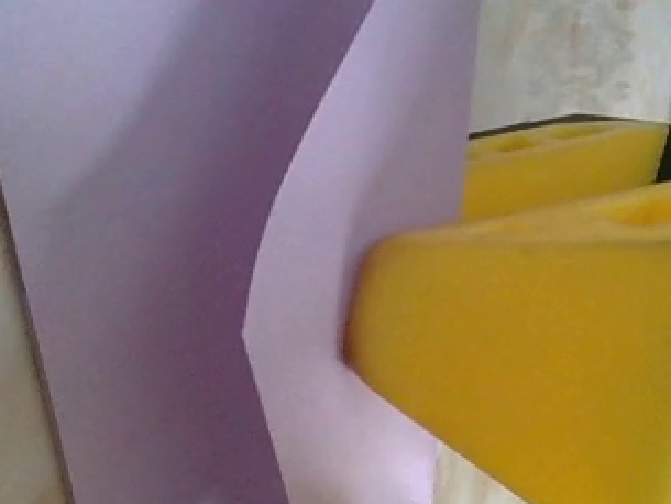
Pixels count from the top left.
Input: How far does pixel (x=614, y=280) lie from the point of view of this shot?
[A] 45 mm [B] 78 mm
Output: B
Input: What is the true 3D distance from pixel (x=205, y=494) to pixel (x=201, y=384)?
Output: 15 mm
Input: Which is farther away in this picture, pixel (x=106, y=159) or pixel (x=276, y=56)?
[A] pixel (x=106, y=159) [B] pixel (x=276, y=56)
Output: B
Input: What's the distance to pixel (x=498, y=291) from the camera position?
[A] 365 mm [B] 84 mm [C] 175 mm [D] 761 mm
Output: B
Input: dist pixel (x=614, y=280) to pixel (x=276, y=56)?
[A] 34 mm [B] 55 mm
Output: B
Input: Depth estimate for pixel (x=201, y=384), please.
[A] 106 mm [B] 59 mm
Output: A
